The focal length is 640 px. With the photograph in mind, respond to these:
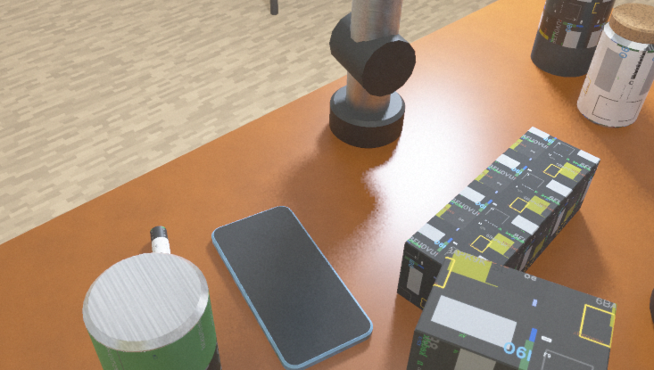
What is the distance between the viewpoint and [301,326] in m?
0.494

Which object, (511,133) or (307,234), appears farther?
(511,133)

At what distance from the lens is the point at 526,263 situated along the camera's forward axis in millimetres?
535

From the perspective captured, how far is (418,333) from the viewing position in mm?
320

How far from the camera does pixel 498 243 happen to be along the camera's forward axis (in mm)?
487

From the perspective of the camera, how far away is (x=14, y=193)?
158.0cm

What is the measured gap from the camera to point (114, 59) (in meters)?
2.034

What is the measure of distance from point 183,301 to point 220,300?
0.455ft

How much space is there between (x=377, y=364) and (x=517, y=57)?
0.488 metres

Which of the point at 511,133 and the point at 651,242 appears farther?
the point at 511,133

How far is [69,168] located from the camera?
5.417 ft

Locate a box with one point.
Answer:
(502, 212)

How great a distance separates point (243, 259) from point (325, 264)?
2.74 inches

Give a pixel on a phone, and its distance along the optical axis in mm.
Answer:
(291, 288), 521 mm

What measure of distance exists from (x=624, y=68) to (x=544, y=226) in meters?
0.239

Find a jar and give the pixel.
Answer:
[625, 64]

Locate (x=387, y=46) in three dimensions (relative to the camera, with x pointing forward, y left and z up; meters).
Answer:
(0.592, -0.056, 0.128)

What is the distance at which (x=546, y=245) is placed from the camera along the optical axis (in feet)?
1.856

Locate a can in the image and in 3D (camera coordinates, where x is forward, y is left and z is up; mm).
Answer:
(155, 333), at (368, 98, -85)

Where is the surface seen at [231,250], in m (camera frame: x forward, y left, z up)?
(0.549, 0.082, -0.057)
